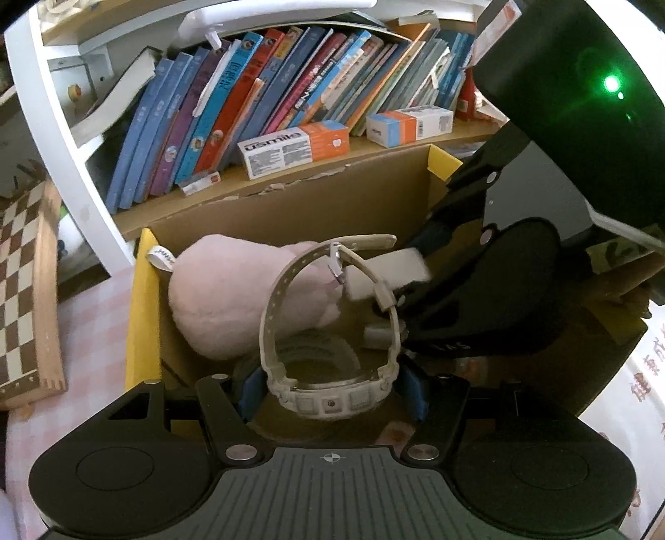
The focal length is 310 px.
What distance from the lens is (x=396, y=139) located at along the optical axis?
406mm

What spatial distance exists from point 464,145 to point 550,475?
53.0 centimetres

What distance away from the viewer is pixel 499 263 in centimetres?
9.6

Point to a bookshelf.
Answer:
[291, 104]

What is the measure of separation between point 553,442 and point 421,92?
52.9 cm

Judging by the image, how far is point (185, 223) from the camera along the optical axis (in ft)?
0.640

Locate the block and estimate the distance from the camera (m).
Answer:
(391, 270), 0.191 m

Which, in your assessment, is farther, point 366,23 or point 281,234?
point 366,23

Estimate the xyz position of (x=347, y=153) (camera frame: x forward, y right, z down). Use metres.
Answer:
(0.400, 0.019, -0.182)

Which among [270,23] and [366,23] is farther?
[366,23]

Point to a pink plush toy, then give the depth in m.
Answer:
(233, 295), 0.159 m

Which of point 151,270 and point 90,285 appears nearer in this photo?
point 151,270

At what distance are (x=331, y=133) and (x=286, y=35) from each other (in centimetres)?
15.7

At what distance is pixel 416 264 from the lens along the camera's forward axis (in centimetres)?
18.9

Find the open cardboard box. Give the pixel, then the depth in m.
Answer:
(291,208), 0.221 m

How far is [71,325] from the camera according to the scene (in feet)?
0.923

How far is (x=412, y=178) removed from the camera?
24.0 centimetres

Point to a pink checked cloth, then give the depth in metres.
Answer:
[92, 328], 0.277 metres

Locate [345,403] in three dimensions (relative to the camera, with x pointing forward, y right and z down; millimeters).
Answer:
(116, 5, 46)

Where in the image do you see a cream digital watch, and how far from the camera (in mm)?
(328,399), 116 mm

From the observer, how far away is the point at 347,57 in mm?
350

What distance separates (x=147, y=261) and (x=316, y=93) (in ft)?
1.126

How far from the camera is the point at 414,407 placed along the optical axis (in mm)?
107
